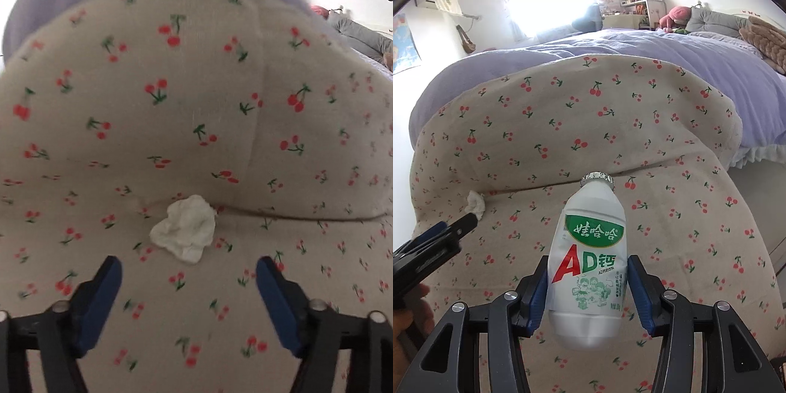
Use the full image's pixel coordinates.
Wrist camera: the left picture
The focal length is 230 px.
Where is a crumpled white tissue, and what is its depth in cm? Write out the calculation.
Pixel: (185, 229)
Edges: (166, 213), (211, 242)
Size in the image = sqrt((211 - 166)**2 + (242 - 213)**2) = 54 px
Real size ~ 3.6 cm
Distance = focal length * real size / size in the image = 230 * 3.6 / 54 = 15.3 cm
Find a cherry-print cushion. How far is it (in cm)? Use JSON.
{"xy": [161, 124], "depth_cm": 10.8}
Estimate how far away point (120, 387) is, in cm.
9.4
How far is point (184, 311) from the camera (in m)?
0.131
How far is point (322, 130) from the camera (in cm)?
12.1
